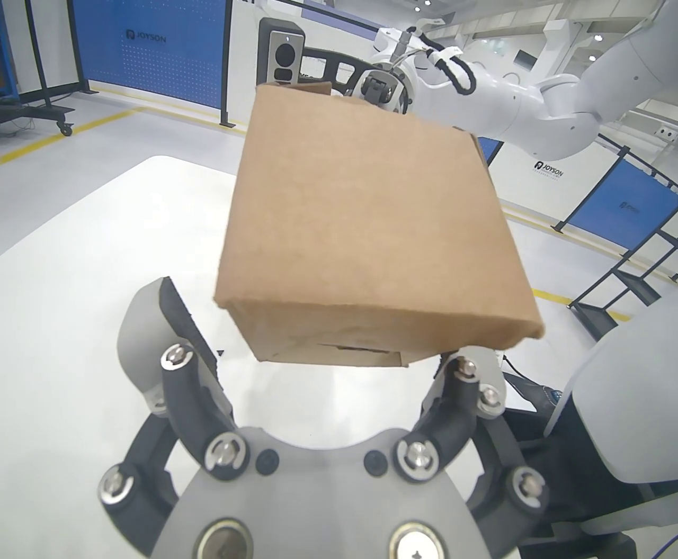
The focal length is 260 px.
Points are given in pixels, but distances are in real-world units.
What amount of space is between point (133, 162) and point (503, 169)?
362.7 centimetres

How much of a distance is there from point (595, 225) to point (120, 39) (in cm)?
579.5

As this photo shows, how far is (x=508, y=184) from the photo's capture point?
2962mm

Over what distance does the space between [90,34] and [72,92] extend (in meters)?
0.579

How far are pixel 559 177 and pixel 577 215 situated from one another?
0.641 meters

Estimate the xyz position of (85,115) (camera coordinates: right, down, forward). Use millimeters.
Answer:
(-2081, -1469, 2013)

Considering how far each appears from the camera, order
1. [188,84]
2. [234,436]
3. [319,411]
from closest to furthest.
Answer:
1. [234,436]
2. [319,411]
3. [188,84]

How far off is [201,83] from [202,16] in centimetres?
54.0

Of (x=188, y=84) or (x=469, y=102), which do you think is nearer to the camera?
(x=469, y=102)

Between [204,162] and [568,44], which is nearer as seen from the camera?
[204,162]

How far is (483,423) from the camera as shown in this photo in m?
0.076

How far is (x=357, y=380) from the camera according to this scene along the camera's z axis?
0.967 ft

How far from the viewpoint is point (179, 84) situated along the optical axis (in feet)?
7.950

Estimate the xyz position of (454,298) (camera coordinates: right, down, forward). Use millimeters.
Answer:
(33, 4, 63)

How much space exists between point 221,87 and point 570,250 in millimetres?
4126

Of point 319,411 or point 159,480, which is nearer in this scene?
point 159,480

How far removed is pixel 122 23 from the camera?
2049 millimetres

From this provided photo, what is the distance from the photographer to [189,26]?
6.858 ft

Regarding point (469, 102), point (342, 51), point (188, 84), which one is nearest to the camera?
point (469, 102)

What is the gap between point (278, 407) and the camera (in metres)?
0.247

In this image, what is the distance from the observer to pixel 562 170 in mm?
2771

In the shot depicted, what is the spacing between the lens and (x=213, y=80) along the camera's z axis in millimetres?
2393

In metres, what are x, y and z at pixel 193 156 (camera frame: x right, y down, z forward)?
(-1.032, -1.003, 1.953)
